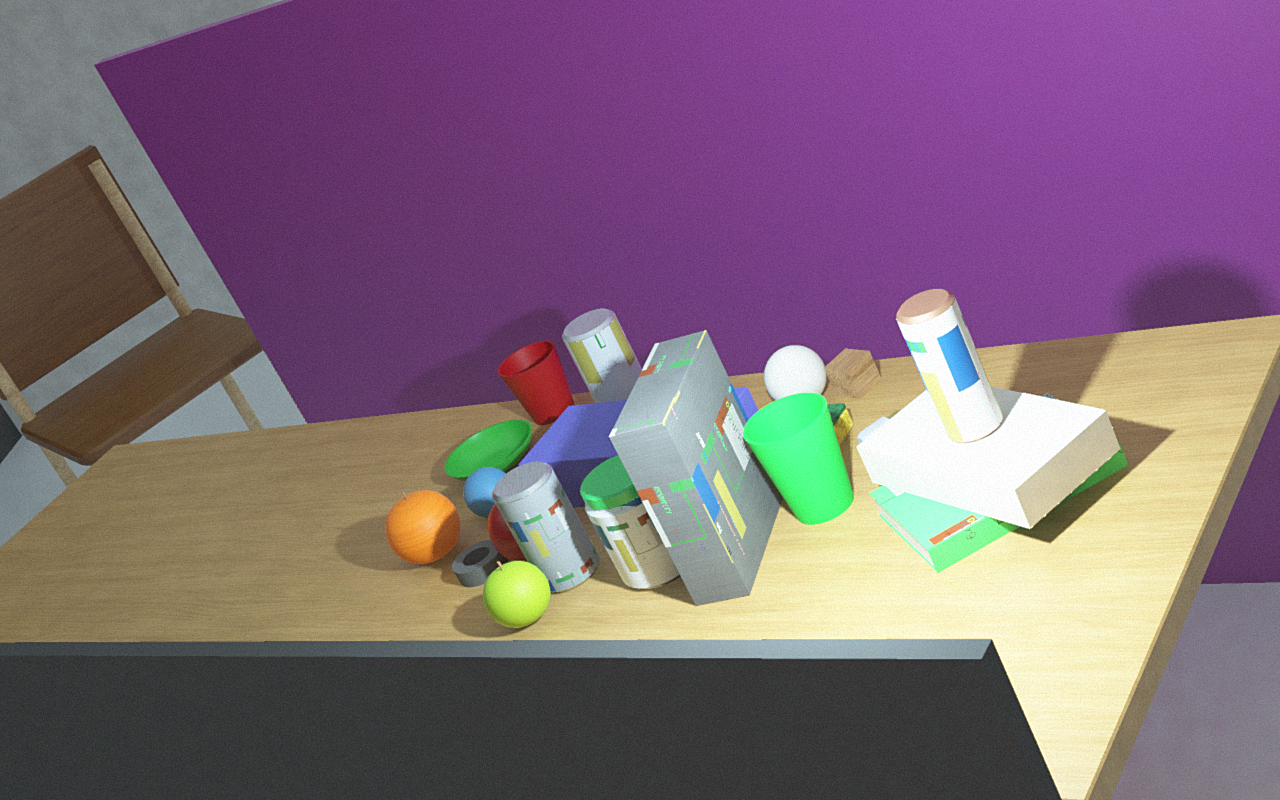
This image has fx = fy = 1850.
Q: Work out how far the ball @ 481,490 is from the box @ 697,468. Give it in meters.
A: 0.43 m
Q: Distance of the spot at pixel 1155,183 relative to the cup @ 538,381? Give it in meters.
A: 0.75 m
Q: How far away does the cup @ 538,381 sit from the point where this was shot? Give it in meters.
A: 2.19 m
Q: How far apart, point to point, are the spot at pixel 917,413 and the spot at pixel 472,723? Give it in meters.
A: 0.51 m
